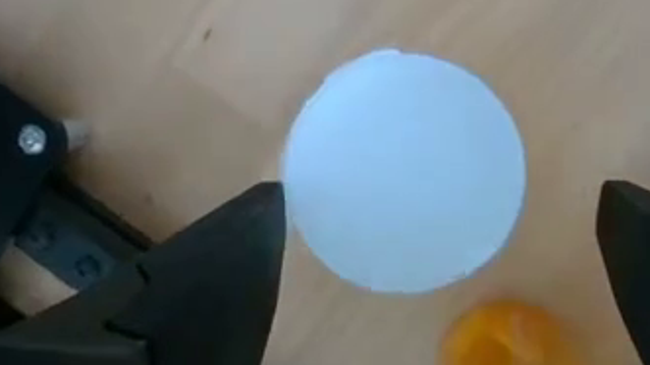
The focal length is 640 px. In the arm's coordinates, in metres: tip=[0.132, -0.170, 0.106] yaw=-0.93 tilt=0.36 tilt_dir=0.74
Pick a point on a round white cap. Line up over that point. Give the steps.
Round white cap: pixel (403, 150)
Going straight down, the gripper lands at: (433, 207)
Error right in the picture ~ -0.005 m
Error up in the picture ~ 0.010 m
Picture right, in the arm's axes = (cos(yaw), sin(yaw)) = (cos(-0.93), sin(-0.93)) = (0.598, -0.802)
Picture up, in the arm's axes = (-sin(yaw), cos(yaw)) = (0.802, 0.598)
Move = error right * picture right + error up * picture up = -0.005 * (0.598, -0.802) + 0.010 * (0.802, 0.598) = (0.005, 0.010) m
Target = tip + move = (0.132, -0.170) + (0.005, 0.010) = (0.137, -0.160) m
Distance to move = sqrt(0.005**2 + 0.010**2) = 0.011 m
Lined up before the move (within 0.02 m)? 0.011 < 0.02, so yes
